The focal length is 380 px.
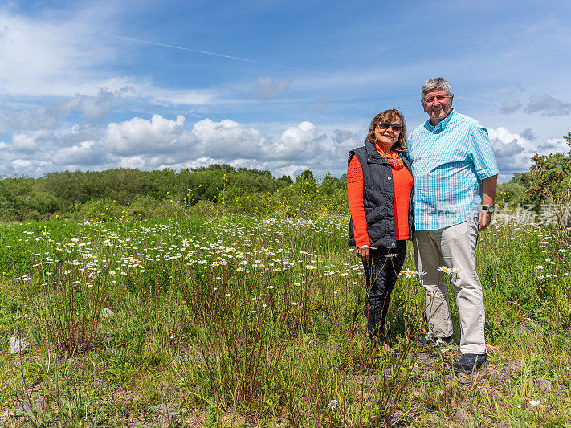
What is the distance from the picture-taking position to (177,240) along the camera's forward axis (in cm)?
653

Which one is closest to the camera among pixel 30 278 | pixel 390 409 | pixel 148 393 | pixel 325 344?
pixel 390 409

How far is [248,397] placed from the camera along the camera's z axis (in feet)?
7.92

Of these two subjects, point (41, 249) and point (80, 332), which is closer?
point (80, 332)

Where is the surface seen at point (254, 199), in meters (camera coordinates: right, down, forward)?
(-1.35, -0.62, 16.42)

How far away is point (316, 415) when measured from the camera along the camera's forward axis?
2.16 metres

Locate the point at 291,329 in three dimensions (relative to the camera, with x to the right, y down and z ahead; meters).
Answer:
(0.06, 1.02, 3.34)

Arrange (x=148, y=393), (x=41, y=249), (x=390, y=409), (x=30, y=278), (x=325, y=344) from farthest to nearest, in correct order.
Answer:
(x=41, y=249) > (x=30, y=278) > (x=325, y=344) > (x=148, y=393) > (x=390, y=409)

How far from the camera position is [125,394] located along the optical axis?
2695 millimetres

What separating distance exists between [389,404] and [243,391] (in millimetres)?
933

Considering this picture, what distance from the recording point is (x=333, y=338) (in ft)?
10.5

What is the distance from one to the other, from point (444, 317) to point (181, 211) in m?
8.83

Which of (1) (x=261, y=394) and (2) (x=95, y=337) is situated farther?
(2) (x=95, y=337)

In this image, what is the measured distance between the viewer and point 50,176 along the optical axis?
33.1m

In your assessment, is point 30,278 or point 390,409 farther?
point 30,278

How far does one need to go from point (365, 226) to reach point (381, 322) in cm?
80

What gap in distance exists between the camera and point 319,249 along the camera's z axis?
6618 millimetres

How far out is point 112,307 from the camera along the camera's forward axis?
433cm

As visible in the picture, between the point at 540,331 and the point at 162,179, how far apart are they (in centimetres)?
3608

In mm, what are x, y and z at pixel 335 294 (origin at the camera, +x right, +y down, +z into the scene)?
(543, 873, 4103)

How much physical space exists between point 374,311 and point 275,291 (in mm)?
1050

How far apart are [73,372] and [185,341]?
0.91 meters

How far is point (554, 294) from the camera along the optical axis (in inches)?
158
